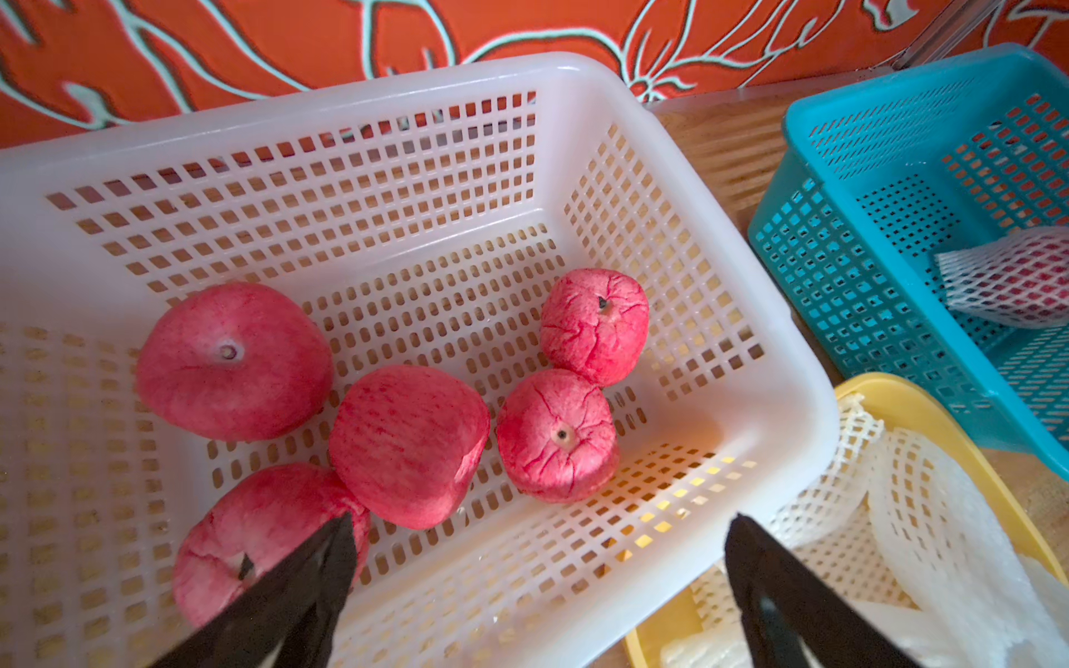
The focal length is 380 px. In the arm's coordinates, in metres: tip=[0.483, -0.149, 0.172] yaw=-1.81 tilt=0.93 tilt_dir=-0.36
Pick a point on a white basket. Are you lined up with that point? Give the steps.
White basket: pixel (413, 198)
Spot straight below the gripper: (503, 524)
Error right in the image ≈ -0.072 m
Error up in the image ≈ 0.184 m
Image right, in the arm's axes = (cos(yaw), sin(yaw)) = (cos(-1.81), sin(-1.81)) = (-0.237, -0.972)
Image up, in the arm's axes = (-sin(yaw), cos(yaw)) = (0.972, -0.237)
Move = error right × image right + error up × image up = -0.072 × (-0.237, -0.972) + 0.184 × (0.972, -0.237) = (0.196, 0.026) m
Target = tip + move = (0.483, -0.149) + (0.196, 0.026) = (0.679, -0.123) m
Distance to move = √(0.196² + 0.026²) = 0.198 m
Lined up (within 0.02 m)? 0.198 ≥ 0.02, so no
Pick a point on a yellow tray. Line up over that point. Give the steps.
Yellow tray: pixel (900, 404)
Spot straight below the gripper: (503, 524)
Error right in the image ≈ 0.246 m
Error up in the image ≈ 0.063 m
Image right, in the arm's axes = (cos(yaw), sin(yaw)) = (cos(-1.81), sin(-1.81)) = (-0.237, -0.972)
Image up, in the arm's axes = (-sin(yaw), cos(yaw)) = (0.972, -0.237)
Move = error right × image right + error up × image up = 0.246 × (-0.237, -0.972) + 0.063 × (0.972, -0.237) = (0.003, -0.254) m
Target = tip + move = (0.483, -0.149) + (0.003, -0.254) = (0.486, -0.403) m
Distance to move = √(0.003² + (-0.254)²) = 0.254 m
Already lined up (within 0.02 m)? 0.254 ≥ 0.02, so no
